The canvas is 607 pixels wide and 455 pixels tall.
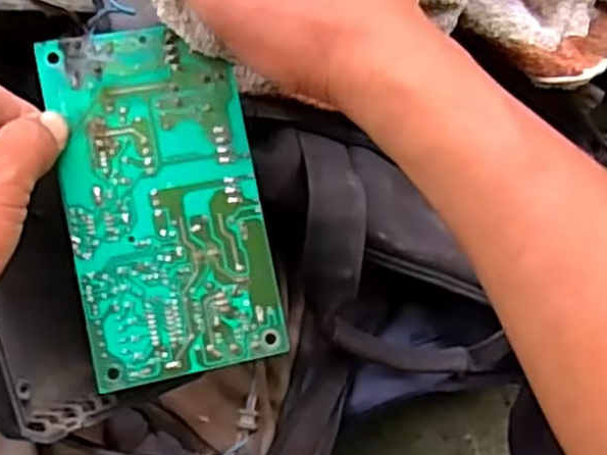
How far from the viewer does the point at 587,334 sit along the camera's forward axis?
26.7cm

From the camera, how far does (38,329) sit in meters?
0.405

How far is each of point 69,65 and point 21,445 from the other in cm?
20.1

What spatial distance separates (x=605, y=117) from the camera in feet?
2.142

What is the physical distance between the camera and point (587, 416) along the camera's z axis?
0.273 metres

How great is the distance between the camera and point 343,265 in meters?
0.441

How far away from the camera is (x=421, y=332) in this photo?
548 mm

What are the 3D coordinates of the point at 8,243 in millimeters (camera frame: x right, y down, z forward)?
(-112, 6, 302)

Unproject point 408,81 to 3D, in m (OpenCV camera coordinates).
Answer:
(0.038, -0.053, 0.291)

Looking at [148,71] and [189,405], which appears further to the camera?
[189,405]

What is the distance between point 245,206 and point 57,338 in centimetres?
12.1

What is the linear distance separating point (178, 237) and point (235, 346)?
58 millimetres

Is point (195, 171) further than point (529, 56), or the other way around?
point (529, 56)

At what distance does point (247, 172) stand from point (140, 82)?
6.6cm

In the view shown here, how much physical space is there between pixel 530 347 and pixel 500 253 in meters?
0.035

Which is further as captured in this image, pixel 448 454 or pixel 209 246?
pixel 448 454

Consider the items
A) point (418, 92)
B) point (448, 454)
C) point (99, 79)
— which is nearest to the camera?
point (418, 92)

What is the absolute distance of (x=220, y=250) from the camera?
38.0cm

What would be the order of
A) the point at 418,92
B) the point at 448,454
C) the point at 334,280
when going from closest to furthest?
1. the point at 418,92
2. the point at 334,280
3. the point at 448,454

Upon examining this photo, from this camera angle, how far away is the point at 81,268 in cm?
36.3

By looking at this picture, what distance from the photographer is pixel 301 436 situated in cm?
48.1

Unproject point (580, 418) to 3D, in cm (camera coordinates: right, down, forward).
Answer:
(9.4, 6.5, 27.6)

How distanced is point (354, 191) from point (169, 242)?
114 mm
